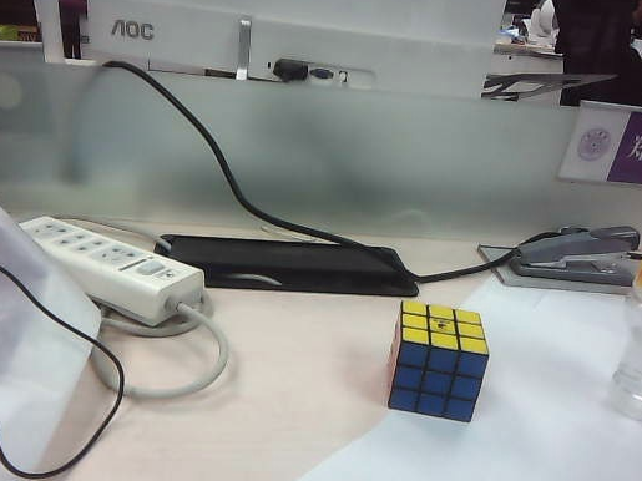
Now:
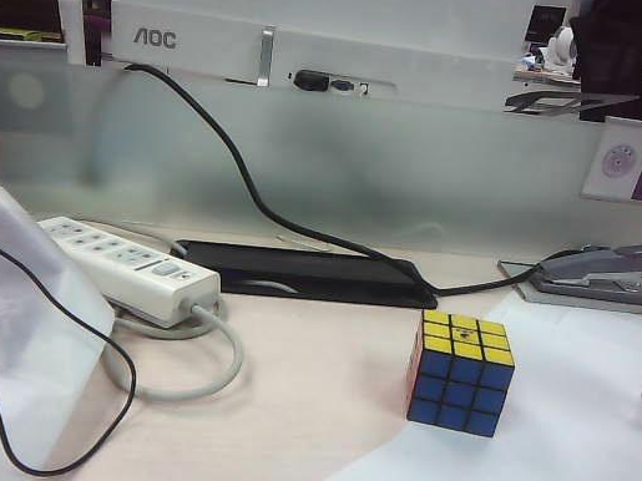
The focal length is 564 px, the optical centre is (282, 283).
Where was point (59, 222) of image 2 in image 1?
[42, 222]
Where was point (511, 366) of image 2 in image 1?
[486, 355]
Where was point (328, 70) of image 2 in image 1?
[308, 58]
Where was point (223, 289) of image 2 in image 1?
[208, 284]
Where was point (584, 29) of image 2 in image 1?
[564, 2]
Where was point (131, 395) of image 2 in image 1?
[120, 395]
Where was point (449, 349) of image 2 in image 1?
[426, 340]
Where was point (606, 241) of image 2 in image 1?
[584, 222]
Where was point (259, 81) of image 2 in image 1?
[239, 72]
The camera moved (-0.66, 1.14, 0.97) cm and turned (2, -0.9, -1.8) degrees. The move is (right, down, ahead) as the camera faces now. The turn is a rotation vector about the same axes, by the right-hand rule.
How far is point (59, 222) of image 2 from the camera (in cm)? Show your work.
In image 1: (42, 222)
Lens distortion: small
Corrected for the turn = (42, 222) rotated by (-2, 0.9, 1.8) degrees = (55, 235)
Parallax in y = 235 − 222 = 13 px
Pixels from centre = 235 − 283 = -48 px
Depth = (focal length × move down − pixels from centre × move ahead) ÷ parallax = (564 × 1.14 − (-48) × 0.97) ÷ 13 = (642.96 − (-46.56)) ÷ 13 = 689.52 ÷ 13 = 53.0 cm
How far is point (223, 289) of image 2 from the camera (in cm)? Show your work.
In image 1: (208, 284)
Lens distortion: small
Corrected for the turn = (208, 284) rotated by (-2, 0.9, 1.8) degrees = (217, 301)
Parallax in y = 301 − 289 = 12 px
Pixels from centre = 301 − 283 = 18 px
Depth = (focal length × move down − pixels from centre × move ahead) ÷ parallax = (564 × 1.14 − 18 × 0.97) ÷ 12 = (642.96 − 17.46) ÷ 12 = 625.5 ÷ 12 = 52.1 cm
